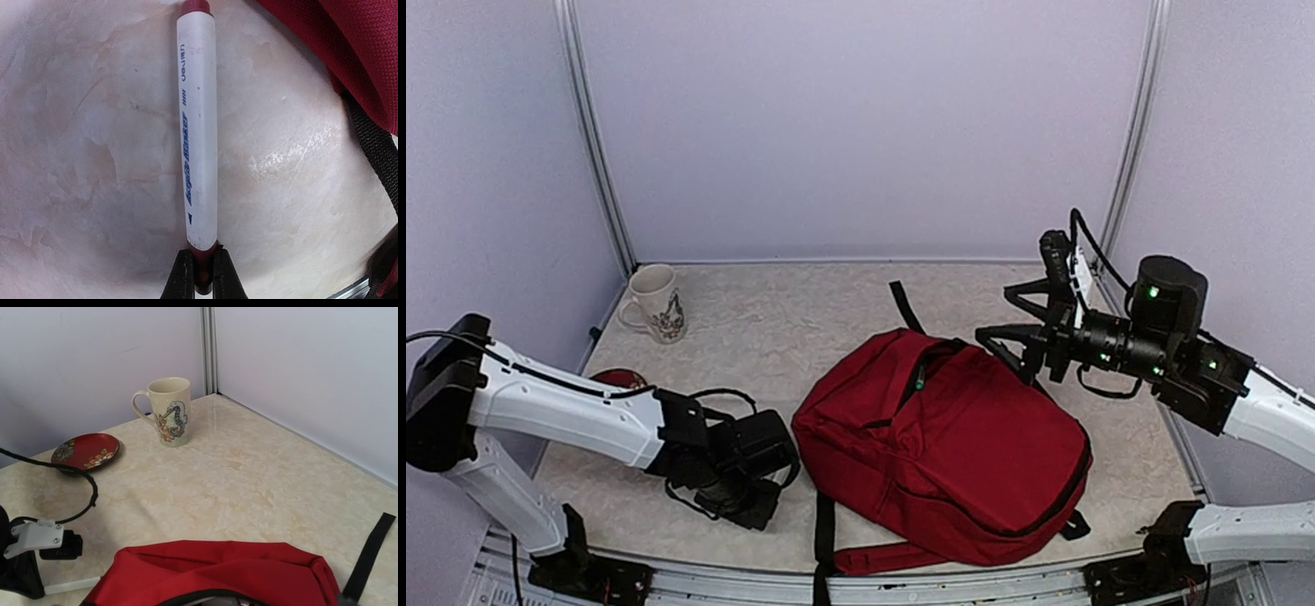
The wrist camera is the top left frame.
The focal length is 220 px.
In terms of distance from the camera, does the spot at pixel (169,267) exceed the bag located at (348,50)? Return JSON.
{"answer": true}
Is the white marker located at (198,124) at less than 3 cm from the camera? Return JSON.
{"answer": false}
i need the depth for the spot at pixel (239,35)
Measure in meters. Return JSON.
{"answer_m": 0.073}
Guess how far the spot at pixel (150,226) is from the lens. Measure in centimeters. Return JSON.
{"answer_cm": 9.0}
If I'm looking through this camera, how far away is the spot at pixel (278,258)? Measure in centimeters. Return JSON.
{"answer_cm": 9.7}
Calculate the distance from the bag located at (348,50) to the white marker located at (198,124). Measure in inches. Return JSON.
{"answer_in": 2.2}
